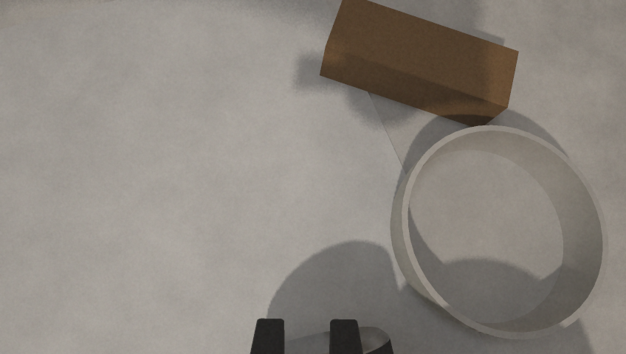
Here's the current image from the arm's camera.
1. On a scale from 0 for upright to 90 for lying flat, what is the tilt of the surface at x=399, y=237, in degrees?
~2 deg
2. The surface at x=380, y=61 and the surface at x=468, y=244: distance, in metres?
~0.15m
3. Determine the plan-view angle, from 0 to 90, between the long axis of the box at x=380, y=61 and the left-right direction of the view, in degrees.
~18 deg
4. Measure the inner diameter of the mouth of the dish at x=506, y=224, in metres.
~0.14m
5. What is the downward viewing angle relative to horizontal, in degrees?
~74 deg
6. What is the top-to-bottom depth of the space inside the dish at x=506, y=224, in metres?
~0.04m
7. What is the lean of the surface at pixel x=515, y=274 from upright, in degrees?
~90 deg
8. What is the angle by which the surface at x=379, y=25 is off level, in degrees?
~0 deg
